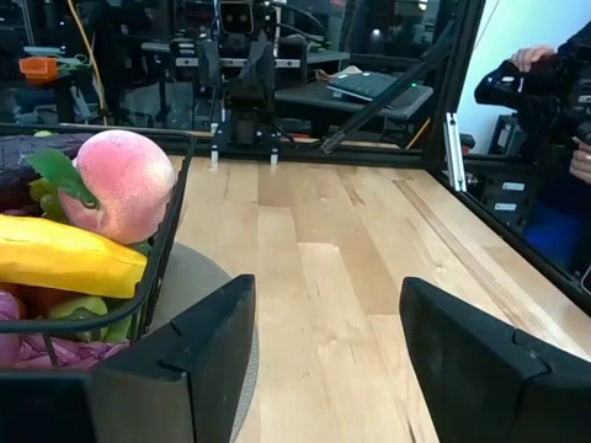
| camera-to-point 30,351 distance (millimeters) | 205 |
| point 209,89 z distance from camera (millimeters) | 587 |
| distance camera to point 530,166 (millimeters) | 727 |
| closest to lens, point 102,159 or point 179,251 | point 102,159 |
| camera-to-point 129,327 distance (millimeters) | 244 |
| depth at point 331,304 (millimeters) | 393 |
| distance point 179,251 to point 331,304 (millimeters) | 189 |
